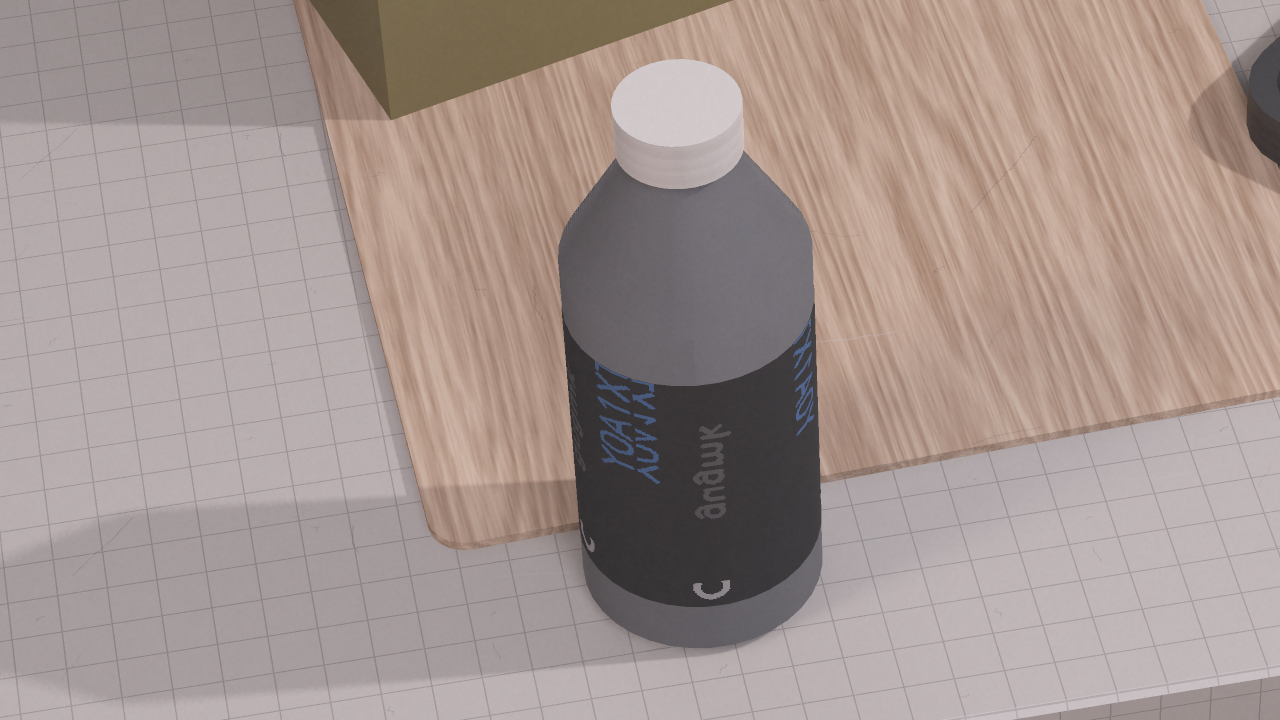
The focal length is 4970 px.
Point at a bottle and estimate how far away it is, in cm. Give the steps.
Position in the image: (692, 371)
Edge pixels: (566, 358), (815, 348)
Apparent size = √((815 − 566)² + (358 − 348)²) = 249 px
Actual size ≈ 5.9 cm
Distance from the camera = focal length × actual size ÷ apparent size = 4970 × 5.9 ÷ 249 = 117.8 cm
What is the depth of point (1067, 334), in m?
1.290
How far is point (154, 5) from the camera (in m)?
1.406
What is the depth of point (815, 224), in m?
1.325
